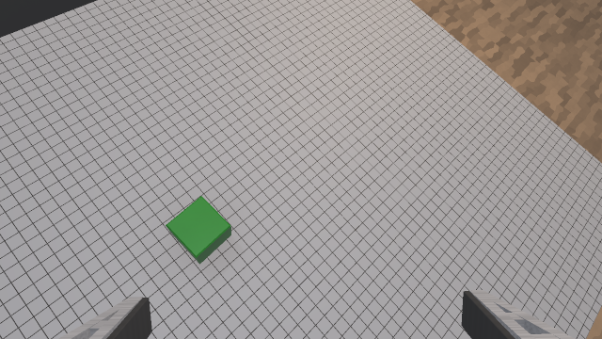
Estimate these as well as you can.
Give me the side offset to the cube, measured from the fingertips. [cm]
6.8 cm left
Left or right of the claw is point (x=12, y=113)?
Left
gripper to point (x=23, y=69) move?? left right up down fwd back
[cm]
23.0 cm left / 9.9 cm up / 18.7 cm forward
